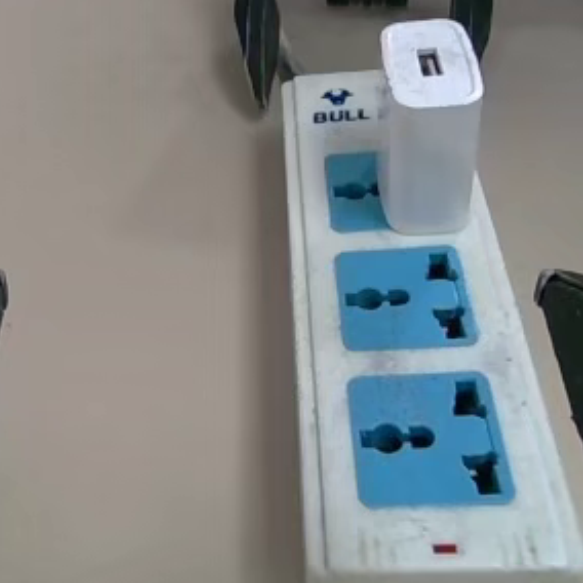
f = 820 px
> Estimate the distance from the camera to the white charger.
198mm
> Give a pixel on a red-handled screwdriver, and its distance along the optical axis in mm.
I don't see any red-handled screwdriver in this image.
